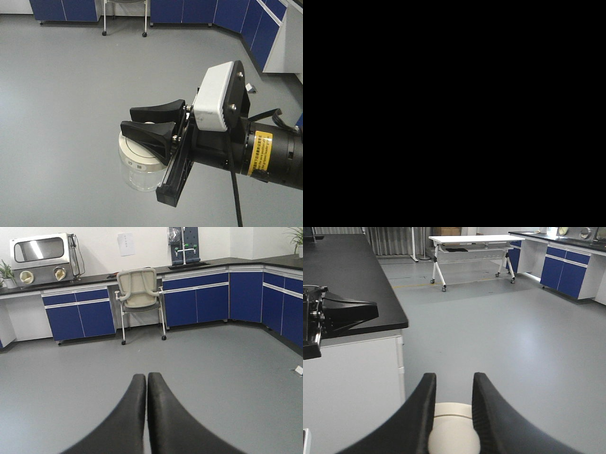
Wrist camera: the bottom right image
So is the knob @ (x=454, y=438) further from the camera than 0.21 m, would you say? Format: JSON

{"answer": false}

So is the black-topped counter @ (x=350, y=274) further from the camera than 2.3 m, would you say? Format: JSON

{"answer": false}

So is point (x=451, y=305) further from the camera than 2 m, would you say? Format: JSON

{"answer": true}

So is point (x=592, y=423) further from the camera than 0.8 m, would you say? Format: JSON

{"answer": true}

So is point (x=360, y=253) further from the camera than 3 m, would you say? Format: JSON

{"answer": false}

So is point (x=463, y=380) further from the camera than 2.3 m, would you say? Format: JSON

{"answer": false}

